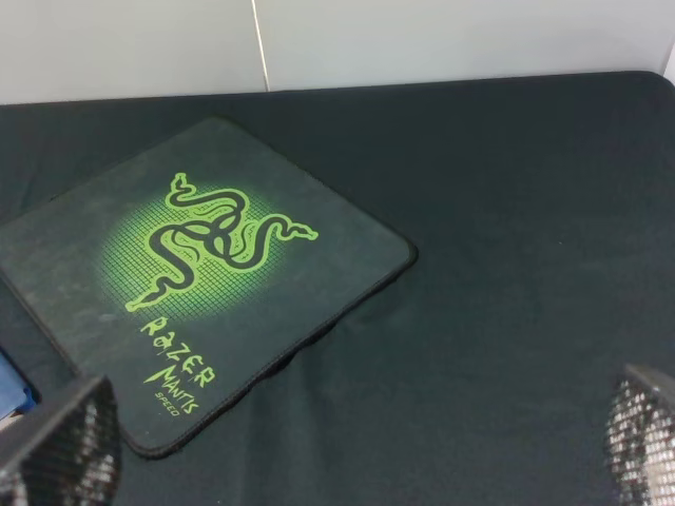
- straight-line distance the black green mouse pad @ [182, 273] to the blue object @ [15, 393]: 13.9cm.
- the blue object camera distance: 41.3cm.
